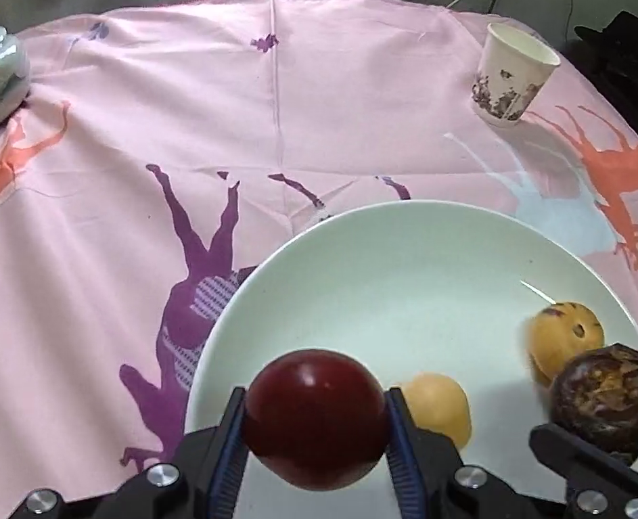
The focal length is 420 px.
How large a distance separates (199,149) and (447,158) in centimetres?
18.7

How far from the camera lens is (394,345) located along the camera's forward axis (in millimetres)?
205

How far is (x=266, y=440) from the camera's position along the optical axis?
0.320 ft

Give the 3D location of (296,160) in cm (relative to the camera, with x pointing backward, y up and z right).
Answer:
(-29.0, 7.1, -1.6)

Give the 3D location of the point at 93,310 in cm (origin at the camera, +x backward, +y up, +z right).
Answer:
(-19.7, -2.6, -12.0)

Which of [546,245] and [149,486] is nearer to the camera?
[149,486]

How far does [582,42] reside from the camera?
971 mm

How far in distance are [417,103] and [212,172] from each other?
7.73 inches

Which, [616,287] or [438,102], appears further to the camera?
[438,102]

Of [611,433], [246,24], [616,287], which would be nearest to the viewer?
[611,433]

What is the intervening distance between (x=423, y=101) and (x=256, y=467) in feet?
1.07

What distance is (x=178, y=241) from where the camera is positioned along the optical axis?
236 millimetres

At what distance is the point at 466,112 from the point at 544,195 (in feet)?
0.36

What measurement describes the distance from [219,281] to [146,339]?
5.1 centimetres

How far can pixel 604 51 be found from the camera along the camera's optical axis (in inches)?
33.44

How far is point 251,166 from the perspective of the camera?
0.28 metres

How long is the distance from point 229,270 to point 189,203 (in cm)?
5.6

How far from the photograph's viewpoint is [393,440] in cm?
10.0

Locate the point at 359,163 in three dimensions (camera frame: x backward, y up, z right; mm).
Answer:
(-294, 70, 29)

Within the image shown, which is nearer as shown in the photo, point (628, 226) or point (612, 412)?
point (612, 412)

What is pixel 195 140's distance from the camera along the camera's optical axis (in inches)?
11.55

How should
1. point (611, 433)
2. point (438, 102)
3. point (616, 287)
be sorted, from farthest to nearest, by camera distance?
point (438, 102) → point (616, 287) → point (611, 433)

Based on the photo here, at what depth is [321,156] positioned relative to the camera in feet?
0.97
